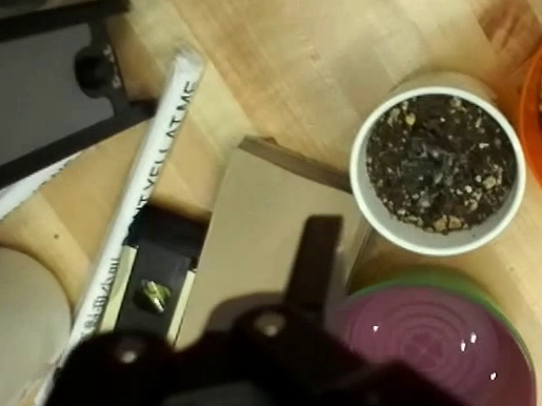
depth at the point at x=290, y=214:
0.412 meters
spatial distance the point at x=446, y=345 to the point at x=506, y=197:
0.106 meters
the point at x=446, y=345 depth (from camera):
0.426 meters
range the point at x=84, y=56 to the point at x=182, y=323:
0.164 meters
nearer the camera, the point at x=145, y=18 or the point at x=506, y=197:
the point at x=506, y=197
